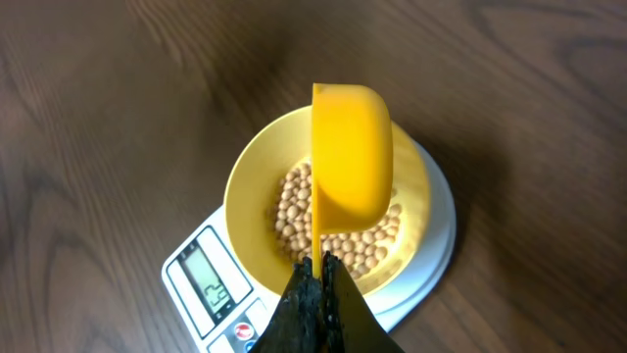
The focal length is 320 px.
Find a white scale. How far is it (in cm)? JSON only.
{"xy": [225, 304], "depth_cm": 23.7}
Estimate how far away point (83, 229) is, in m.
0.324
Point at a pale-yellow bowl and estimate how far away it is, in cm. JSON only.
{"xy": [277, 150], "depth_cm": 21.9}
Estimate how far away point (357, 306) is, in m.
0.068
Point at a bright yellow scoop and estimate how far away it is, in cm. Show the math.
Pixel: (351, 126)
Edge pixels: (313, 180), (391, 180)
Apparent size = 391 - 313 = 78 px
Physical size ≈ 2.7 cm
Depth = focal length · physical size / apparent size = 320 · 2.7 / 78 = 11.1 cm
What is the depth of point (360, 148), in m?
0.105
